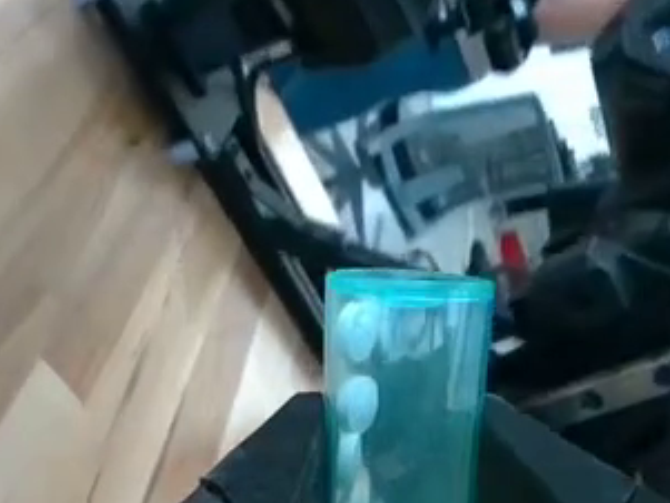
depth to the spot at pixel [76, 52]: 395 millimetres
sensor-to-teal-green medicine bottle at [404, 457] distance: 90 millimetres
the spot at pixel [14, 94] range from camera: 342 millimetres
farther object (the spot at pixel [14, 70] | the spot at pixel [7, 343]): the spot at pixel [14, 70]
